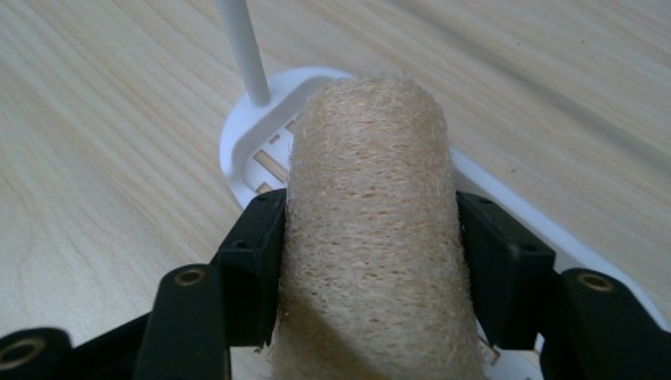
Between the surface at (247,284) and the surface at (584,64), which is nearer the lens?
surface at (247,284)
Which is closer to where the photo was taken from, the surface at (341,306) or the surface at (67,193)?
surface at (341,306)
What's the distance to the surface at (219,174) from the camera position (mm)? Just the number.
135
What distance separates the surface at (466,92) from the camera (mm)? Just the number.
151
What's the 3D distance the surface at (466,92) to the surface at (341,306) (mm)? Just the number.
123
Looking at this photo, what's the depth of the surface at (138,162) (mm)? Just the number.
137
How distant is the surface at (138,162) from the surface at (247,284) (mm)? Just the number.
98
